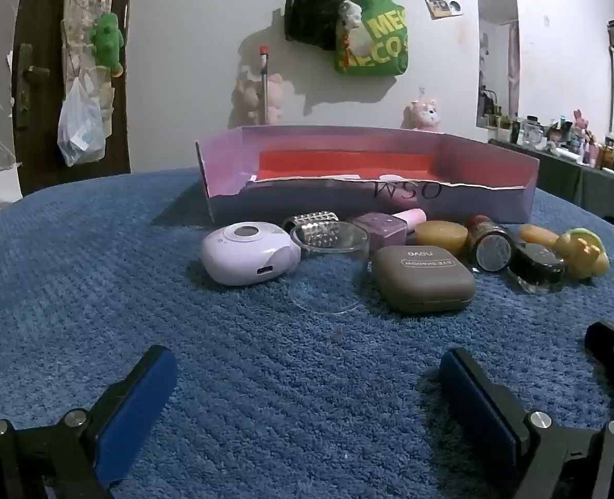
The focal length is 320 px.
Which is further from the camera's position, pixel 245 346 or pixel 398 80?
pixel 398 80

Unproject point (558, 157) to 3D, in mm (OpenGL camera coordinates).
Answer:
(1096, 411, -1034)

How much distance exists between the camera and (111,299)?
0.489 feet

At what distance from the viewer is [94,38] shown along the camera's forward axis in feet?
2.590

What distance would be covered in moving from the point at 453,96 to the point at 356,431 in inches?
65.84

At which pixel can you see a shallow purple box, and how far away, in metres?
[360, 198], 0.240 metres

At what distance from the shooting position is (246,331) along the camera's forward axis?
13.3 centimetres

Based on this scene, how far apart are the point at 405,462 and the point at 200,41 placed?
61.94 inches

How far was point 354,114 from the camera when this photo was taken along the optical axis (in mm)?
1374

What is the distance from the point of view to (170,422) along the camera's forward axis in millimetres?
86

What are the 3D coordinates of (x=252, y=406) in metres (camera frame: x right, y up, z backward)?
(-0.018, -0.052, -0.096)

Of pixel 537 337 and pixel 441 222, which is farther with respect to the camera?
pixel 441 222

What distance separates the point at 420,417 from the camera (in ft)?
0.297

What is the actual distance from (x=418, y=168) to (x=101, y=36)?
119.0 centimetres

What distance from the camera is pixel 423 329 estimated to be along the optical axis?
0.133 metres

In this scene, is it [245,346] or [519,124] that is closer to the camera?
[245,346]

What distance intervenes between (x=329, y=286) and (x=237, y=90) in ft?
4.522

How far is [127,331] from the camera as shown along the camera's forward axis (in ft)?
0.415
